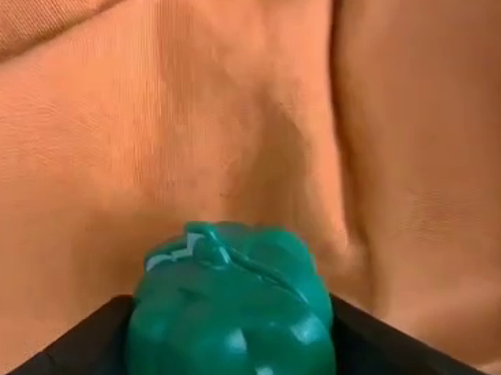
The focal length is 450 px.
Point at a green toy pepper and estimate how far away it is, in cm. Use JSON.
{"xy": [232, 342], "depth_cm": 7.8}
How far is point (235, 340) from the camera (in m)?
0.078
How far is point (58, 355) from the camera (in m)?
0.074
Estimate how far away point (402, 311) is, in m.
0.117
